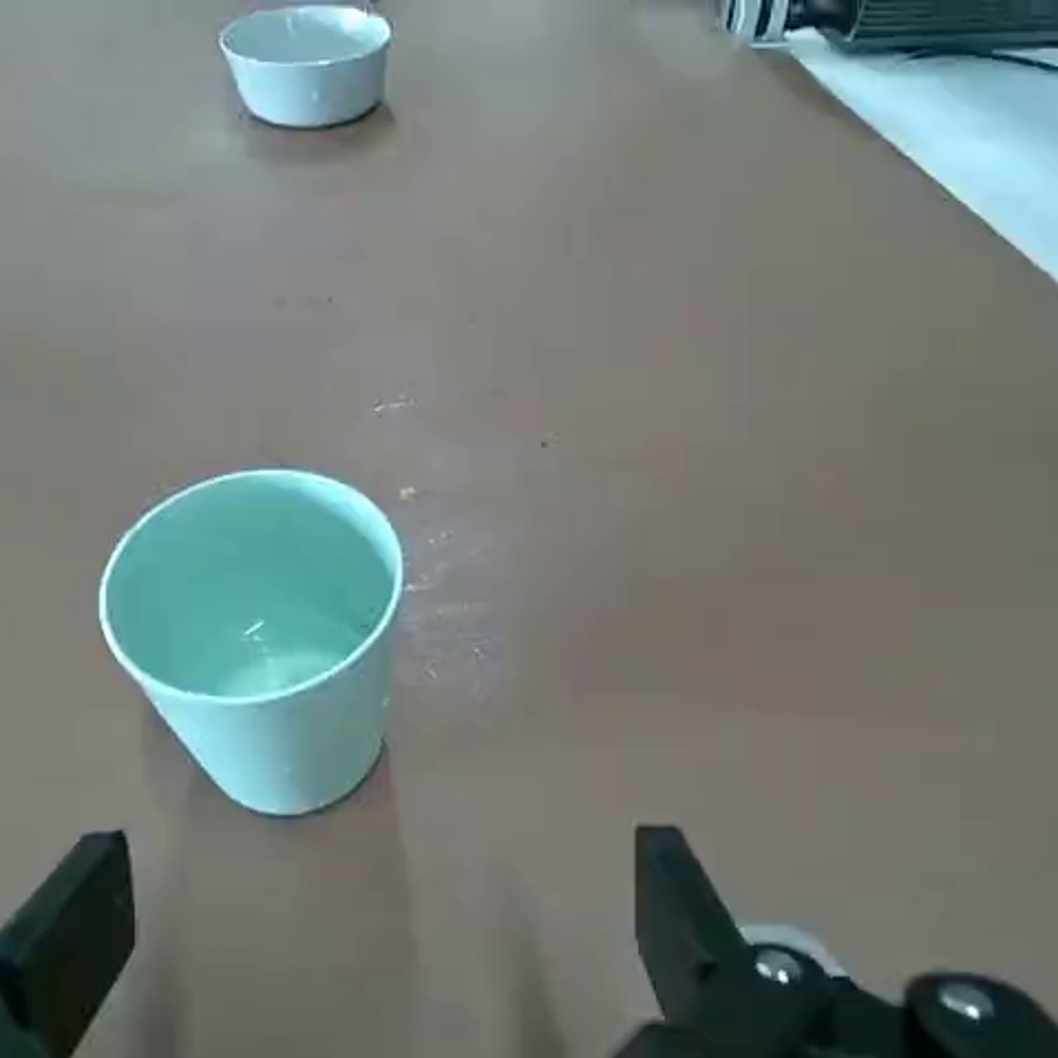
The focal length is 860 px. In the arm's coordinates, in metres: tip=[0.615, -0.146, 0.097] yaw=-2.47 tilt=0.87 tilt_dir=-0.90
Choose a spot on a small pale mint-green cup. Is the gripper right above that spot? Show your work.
Small pale mint-green cup: at (250, 590)
Going straight down, the gripper lands at: (410, 991)
Gap right in the image ≈ -0.051 m
Gap up in the image ≈ 0.106 m
Image right, in the arm's axes = (cos(yaw), sin(yaw)) = (cos(-2.47), sin(-2.47)) = (-0.783, -0.622)
Image up, in the arm's axes = (-sin(yaw), cos(yaw)) = (0.622, -0.783)
Move = gap right × image right + gap up × image up = -0.051 × (-0.783, -0.622) + 0.106 × (0.622, -0.783) = (0.106, -0.051) m
New position = tip + move = (0.615, -0.146) + (0.106, -0.051) = (0.721, -0.197) m
Length of the move = √(0.106² + (-0.051)²) = 0.118 m
Lined up (within 0.02 m)? 0.118 ≥ 0.02, so no
